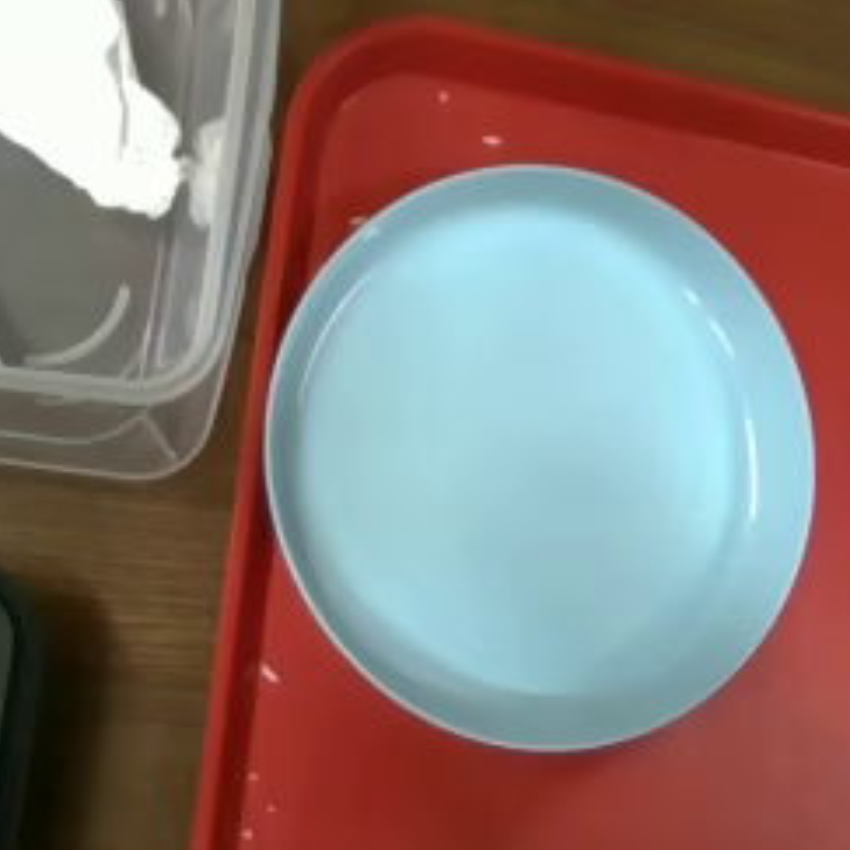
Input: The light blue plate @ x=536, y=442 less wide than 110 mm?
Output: No.
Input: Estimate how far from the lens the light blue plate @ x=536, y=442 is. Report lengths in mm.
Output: 375
